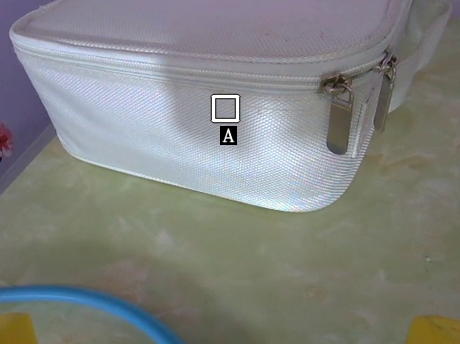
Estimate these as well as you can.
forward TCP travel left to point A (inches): 4.1
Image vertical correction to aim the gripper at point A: up
